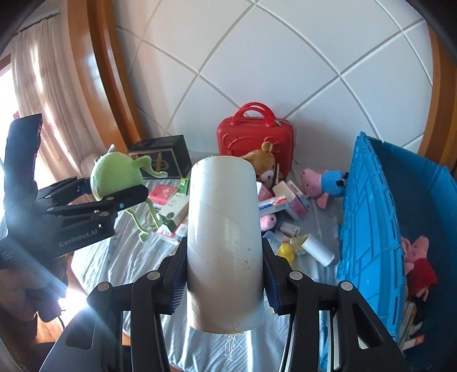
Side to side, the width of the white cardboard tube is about 1.7 inches.
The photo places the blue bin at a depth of 9.5 inches.
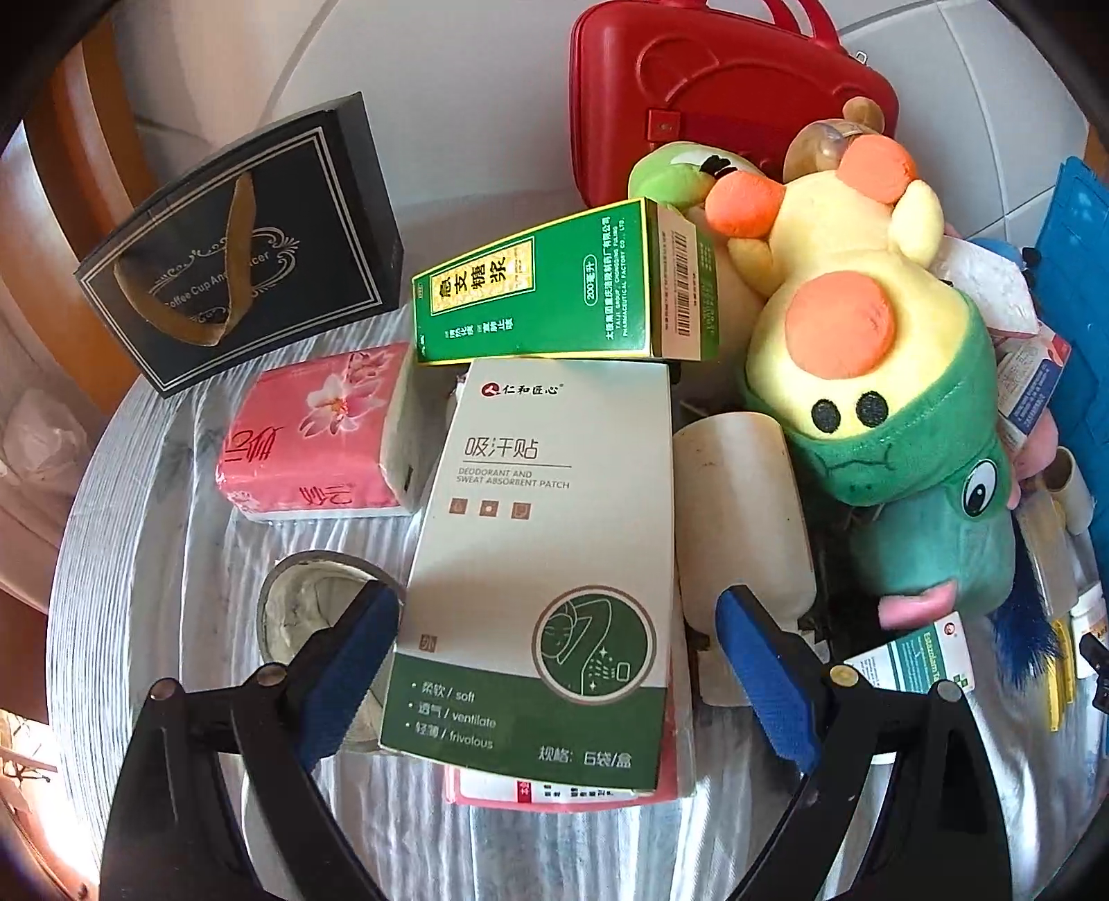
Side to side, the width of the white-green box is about 2.9 inches.
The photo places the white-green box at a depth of 4.5 inches.
